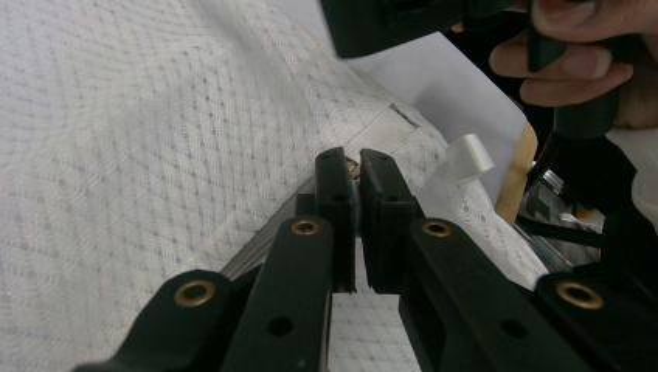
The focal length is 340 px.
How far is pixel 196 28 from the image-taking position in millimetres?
175

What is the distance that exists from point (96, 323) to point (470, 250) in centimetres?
12.0

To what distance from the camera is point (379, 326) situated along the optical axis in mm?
156

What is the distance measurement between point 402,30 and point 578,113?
119 mm

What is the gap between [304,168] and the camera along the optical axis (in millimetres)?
151

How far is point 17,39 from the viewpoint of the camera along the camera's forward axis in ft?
0.460

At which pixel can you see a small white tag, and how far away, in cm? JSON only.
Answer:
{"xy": [469, 155], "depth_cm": 15.3}

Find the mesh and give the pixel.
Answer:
[155,155]

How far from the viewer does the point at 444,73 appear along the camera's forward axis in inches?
11.22

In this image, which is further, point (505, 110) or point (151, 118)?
point (505, 110)

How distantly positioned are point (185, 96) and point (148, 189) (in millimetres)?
46

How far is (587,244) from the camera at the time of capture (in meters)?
1.201

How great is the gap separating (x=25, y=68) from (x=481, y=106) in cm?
29.8

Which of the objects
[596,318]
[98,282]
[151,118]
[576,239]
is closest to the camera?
[596,318]

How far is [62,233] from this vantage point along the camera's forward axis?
0.386 feet

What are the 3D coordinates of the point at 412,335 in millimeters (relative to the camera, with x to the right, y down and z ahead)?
(19, 33, 75)

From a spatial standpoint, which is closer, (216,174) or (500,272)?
(500,272)

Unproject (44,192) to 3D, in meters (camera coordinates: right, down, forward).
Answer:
(-0.103, 0.002, 0.120)

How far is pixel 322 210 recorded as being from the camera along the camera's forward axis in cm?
8.5
